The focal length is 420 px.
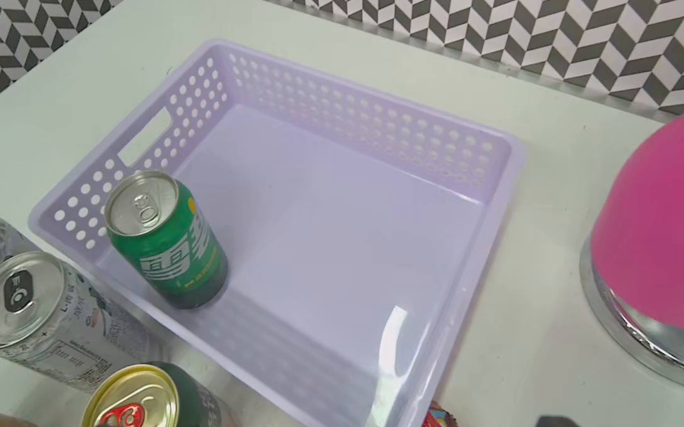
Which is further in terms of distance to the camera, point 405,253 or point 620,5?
point 620,5

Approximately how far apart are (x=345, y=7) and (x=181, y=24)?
0.236 m

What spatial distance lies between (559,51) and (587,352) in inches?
11.64

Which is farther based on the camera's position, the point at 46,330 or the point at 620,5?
the point at 620,5

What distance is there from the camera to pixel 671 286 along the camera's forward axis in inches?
9.01

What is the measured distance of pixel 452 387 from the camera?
335 millimetres

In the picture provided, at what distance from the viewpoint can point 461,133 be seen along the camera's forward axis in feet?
1.179

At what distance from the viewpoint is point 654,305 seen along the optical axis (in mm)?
243

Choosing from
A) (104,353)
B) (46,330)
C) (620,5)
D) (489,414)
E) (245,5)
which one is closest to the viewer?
(46,330)

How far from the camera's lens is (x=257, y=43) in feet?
1.790

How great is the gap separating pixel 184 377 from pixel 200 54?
12.28 inches

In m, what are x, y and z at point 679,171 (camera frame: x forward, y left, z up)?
(0.206, -0.149, 0.019)

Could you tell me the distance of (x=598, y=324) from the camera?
361 mm

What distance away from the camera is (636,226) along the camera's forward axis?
232 mm

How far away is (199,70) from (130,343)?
27.3 cm

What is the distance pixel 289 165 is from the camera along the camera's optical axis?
0.433m

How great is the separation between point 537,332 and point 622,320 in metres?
0.058

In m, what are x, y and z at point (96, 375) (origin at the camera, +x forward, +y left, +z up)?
(0.266, 0.163, -0.100)

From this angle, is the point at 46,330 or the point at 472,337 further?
the point at 472,337

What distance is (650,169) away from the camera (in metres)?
0.223

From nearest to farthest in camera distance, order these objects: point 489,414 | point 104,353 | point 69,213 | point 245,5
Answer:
point 104,353 < point 489,414 < point 69,213 < point 245,5

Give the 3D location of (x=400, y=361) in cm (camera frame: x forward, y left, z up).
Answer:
(33.8, -4.2, -10.6)

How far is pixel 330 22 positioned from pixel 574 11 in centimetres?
28.4
